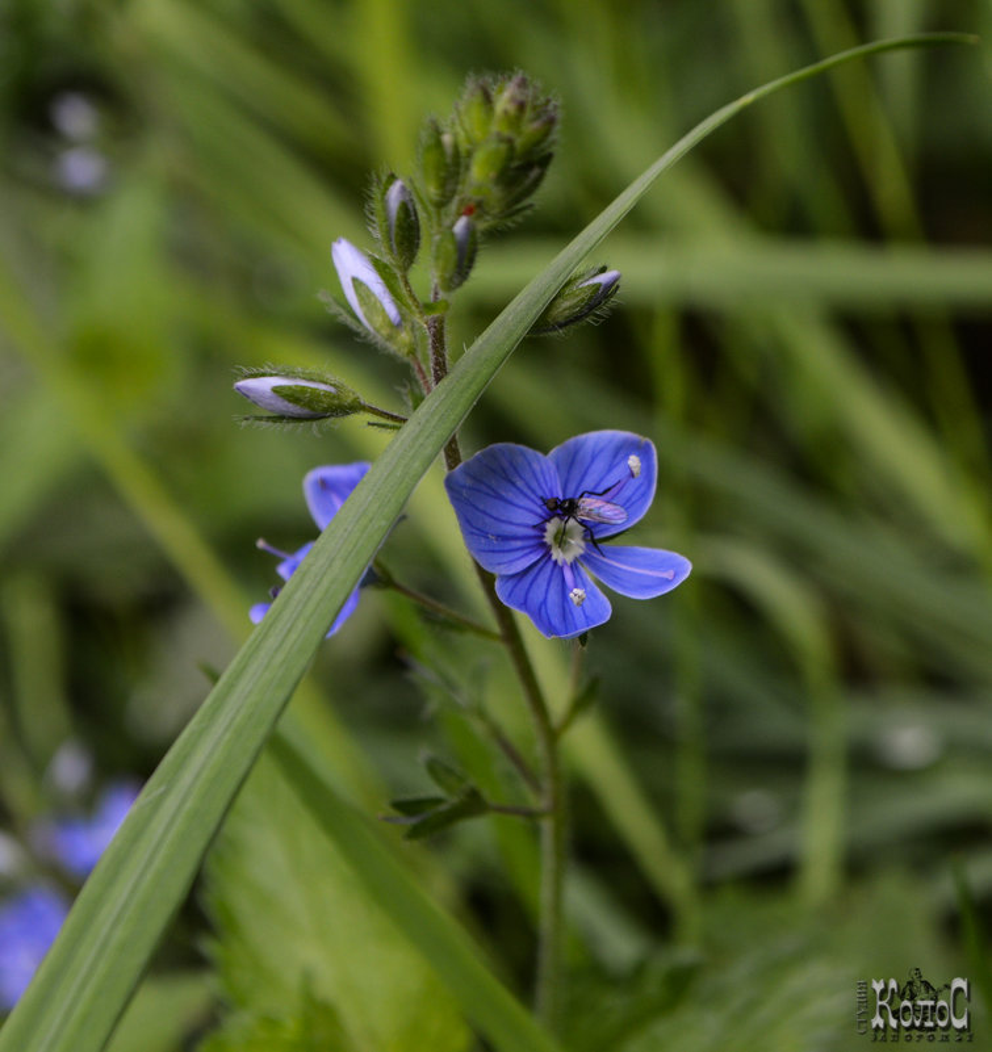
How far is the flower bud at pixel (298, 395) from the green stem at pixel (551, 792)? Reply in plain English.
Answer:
The green stem at pixel (551, 792) lies at a distance from the flower bud at pixel (298, 395) of about 1.0 inches.
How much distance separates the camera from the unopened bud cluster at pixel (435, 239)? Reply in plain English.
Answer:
The unopened bud cluster at pixel (435, 239) appears at a camera distance of 3.1 inches.
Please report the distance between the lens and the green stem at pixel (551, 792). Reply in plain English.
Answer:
The scene depth at the green stem at pixel (551, 792) is 3.4 inches.
